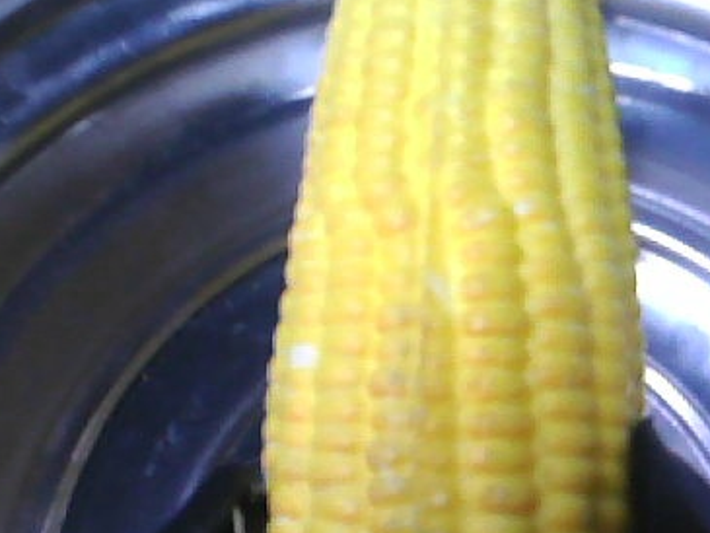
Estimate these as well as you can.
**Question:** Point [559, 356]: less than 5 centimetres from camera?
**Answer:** no

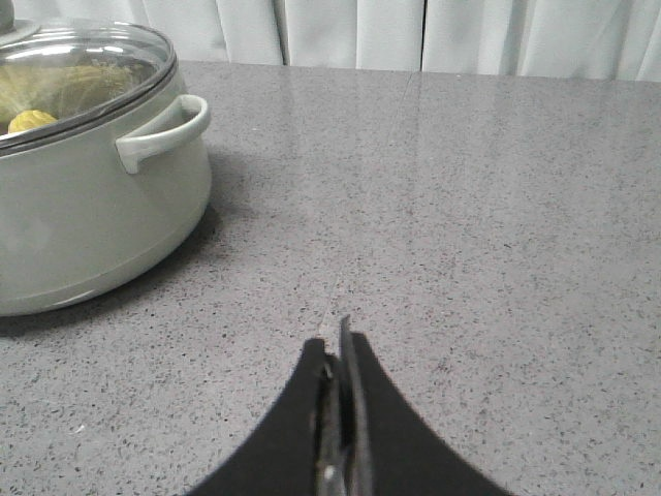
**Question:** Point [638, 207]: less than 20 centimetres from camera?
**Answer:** no

